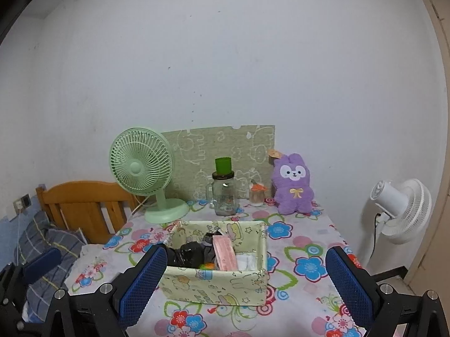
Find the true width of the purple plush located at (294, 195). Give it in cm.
11.7 cm
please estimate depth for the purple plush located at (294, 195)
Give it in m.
0.604 m
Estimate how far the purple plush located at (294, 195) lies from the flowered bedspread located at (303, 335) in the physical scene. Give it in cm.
43.5 cm
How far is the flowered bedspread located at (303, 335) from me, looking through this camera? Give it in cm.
23.6 cm
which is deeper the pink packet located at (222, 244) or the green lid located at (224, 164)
the green lid
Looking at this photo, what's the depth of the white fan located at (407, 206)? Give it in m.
0.551 m
